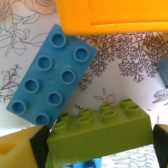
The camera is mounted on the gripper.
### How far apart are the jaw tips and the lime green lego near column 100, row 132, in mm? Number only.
8

